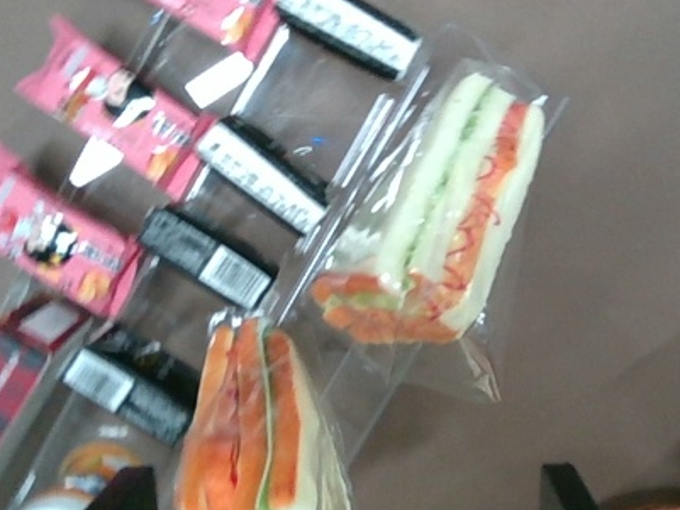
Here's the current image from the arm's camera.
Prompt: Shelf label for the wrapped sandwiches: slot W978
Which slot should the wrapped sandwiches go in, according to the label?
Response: The wrapped sandwiches should go in slot W978.

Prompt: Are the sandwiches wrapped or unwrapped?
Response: Wrapped in clear plastic

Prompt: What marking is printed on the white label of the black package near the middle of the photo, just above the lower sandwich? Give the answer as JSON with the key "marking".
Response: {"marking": "barcode"}

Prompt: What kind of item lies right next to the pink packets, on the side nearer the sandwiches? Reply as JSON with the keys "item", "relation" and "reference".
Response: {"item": "black packages with white labels", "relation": "next to", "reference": "pink packets"}

Prompt: Along the viewing direction, how far away is the spot at pixel 265,487? Roughly is fine.
Response: 26 cm

